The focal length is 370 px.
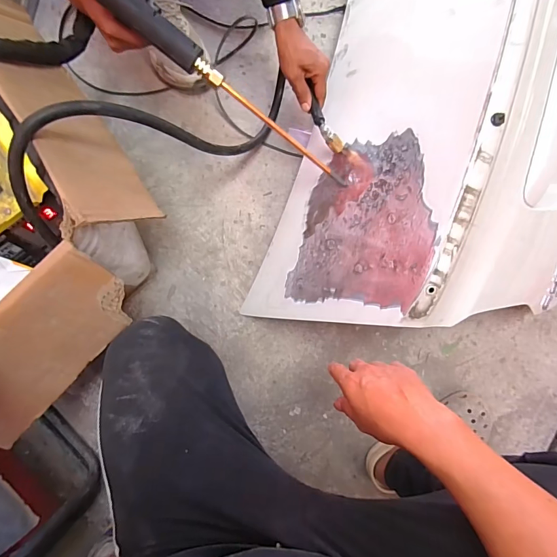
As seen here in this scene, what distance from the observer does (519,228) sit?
0.780 meters

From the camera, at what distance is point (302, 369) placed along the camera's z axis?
72.9 cm

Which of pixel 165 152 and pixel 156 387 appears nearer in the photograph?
pixel 156 387

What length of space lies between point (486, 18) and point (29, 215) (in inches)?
26.56

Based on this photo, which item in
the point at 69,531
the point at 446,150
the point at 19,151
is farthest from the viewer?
the point at 69,531

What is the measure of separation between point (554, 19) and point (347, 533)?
2.455ft

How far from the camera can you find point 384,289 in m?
0.540

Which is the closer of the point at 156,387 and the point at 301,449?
the point at 156,387

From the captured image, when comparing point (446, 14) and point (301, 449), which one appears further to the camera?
point (301, 449)

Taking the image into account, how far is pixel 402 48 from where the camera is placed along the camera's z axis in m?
0.587

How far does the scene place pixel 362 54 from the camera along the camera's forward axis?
25.21 inches

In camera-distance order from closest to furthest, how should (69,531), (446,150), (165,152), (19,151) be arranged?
1. (19,151)
2. (446,150)
3. (69,531)
4. (165,152)

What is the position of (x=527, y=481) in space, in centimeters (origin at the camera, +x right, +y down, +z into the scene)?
(20.5, 16.8, 31.0)

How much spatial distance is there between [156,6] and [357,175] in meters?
0.493

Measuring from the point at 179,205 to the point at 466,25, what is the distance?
561 mm

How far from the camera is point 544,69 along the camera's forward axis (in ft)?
1.783

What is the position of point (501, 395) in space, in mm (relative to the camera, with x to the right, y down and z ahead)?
(439, 230, 737)

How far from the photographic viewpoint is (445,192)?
1.641 ft

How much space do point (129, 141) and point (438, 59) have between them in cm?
59.2

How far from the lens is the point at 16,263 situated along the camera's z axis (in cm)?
56.1

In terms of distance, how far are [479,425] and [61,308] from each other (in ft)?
2.364

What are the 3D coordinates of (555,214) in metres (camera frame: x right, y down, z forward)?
(0.515, -0.119, 0.700)

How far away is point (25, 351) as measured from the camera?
1.544 feet
